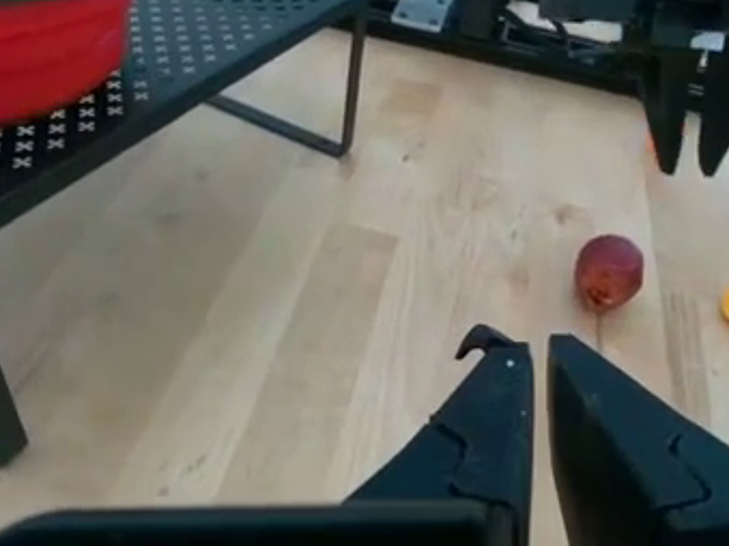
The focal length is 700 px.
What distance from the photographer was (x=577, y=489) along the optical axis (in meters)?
0.08

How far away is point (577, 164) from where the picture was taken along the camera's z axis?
565mm

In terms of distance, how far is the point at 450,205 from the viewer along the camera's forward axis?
510 millimetres

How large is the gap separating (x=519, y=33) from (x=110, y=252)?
0.46 m

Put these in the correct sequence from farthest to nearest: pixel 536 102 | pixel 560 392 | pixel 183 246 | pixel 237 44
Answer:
pixel 536 102, pixel 183 246, pixel 237 44, pixel 560 392

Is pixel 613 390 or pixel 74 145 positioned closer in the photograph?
pixel 613 390

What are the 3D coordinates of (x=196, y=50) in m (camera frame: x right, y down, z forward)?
(-0.084, -0.113, 0.364)

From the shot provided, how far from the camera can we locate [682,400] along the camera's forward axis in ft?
1.30

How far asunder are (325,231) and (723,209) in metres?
0.33

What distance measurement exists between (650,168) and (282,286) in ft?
1.11

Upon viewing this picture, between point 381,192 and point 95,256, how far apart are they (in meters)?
0.19

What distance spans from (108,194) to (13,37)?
0.782 feet

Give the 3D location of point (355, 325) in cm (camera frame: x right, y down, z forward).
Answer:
(-0.4, 3.1, 42.1)

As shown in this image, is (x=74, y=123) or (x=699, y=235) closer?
(x=74, y=123)

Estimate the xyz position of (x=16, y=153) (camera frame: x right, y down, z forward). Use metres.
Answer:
(-0.134, -0.047, 0.291)

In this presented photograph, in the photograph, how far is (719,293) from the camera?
0.47 meters

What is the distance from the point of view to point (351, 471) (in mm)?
354

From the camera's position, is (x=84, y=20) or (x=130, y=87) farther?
(x=130, y=87)

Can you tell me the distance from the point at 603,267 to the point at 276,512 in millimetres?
420

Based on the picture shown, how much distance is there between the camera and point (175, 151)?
52.5 centimetres

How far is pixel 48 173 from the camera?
0.29 metres

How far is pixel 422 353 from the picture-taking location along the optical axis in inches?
16.13

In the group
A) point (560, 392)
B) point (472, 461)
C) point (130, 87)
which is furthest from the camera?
point (130, 87)
